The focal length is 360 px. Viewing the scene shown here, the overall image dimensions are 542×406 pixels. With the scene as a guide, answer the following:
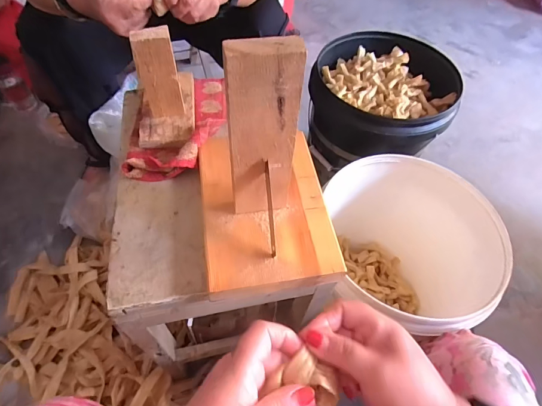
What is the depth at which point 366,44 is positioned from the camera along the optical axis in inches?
32.28

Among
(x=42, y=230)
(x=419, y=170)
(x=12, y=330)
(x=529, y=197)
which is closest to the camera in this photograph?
(x=419, y=170)

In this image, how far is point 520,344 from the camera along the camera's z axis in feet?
2.512

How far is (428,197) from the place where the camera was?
67.9cm

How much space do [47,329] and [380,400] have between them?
0.743 meters

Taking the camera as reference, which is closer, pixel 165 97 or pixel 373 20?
pixel 165 97

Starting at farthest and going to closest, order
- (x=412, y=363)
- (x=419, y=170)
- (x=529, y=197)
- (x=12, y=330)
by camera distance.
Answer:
(x=529, y=197) > (x=12, y=330) > (x=419, y=170) > (x=412, y=363)

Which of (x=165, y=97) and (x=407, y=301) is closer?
(x=165, y=97)

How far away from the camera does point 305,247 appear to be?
1.233 ft

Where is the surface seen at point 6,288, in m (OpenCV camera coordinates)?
(-0.633, 0.205, 0.839)

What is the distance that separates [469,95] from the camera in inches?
48.10

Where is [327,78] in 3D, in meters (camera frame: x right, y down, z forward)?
(0.129, -0.286, 0.817)

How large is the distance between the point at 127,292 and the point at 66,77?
1.757 feet

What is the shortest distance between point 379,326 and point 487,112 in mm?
1177

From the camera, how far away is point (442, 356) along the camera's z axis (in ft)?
1.258

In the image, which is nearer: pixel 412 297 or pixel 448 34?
pixel 412 297

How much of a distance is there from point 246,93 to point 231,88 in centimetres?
1.2

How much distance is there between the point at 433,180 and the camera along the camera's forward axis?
65.2cm

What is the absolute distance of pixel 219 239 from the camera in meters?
0.376

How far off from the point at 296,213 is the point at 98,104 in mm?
599

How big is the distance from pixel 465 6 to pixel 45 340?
1.995 meters

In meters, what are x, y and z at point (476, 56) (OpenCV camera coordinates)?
(0.807, -0.577, 1.410)

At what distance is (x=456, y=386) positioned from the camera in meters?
0.351
